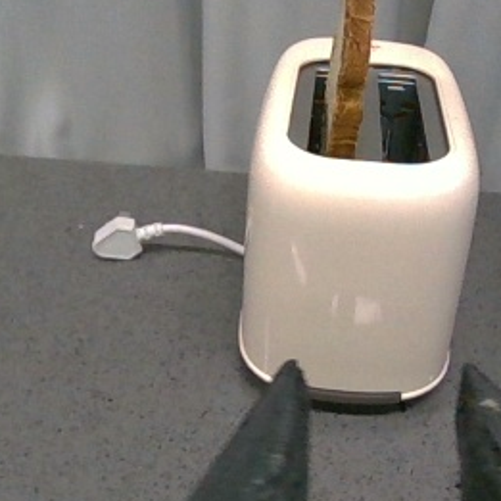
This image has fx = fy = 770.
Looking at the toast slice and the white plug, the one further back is the white plug.
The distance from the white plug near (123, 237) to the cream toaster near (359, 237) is 0.252 metres.
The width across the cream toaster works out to 0.122 metres.
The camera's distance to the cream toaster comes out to 0.405 metres.
